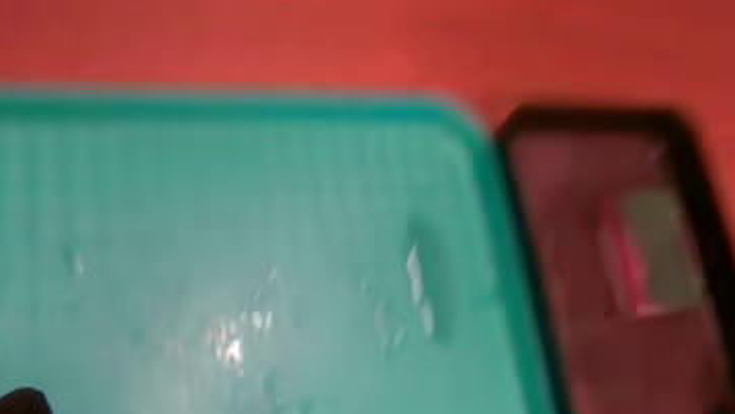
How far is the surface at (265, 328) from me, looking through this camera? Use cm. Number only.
38.8
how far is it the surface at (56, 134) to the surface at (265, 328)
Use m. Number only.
0.163
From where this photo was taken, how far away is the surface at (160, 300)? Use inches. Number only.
14.7
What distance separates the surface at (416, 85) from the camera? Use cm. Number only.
48.1
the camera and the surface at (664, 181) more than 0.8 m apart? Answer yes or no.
No.
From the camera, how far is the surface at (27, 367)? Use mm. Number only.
341
